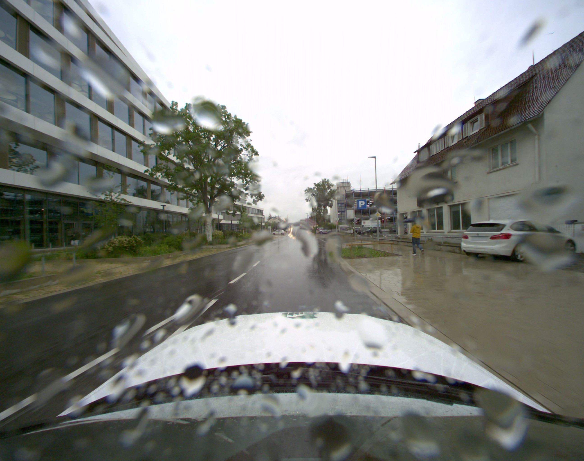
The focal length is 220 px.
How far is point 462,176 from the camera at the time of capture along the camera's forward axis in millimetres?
15336

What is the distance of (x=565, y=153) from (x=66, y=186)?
118 ft

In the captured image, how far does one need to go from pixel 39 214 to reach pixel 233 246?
93799 mm

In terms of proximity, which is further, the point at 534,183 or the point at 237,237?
the point at 237,237

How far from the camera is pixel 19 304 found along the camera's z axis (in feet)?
15.9

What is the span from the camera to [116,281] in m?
6.95

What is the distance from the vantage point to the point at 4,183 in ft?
53.7

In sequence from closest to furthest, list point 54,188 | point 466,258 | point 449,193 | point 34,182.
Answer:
point 466,258, point 449,193, point 34,182, point 54,188

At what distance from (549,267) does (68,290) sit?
1409 cm

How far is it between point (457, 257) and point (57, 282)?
1557cm

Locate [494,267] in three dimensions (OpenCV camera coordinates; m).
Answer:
(7.45, 1.44, 8.22)

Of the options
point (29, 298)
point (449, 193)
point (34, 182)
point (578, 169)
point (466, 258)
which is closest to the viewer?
point (29, 298)

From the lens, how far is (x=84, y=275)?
7.72 meters

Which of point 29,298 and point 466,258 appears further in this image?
point 466,258

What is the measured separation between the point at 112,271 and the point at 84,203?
22070mm

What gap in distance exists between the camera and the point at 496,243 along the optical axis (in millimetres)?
8023

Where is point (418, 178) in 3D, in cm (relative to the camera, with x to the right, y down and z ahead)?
(1168, -475, 2080)

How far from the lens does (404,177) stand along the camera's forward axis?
2231cm

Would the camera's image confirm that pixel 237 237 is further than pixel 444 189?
Yes

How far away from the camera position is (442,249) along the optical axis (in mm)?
11707

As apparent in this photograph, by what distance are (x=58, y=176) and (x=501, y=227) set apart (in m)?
32.7

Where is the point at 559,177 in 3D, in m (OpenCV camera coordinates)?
(12.45, -2.41, 10.31)

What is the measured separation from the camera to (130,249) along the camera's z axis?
45.1 ft
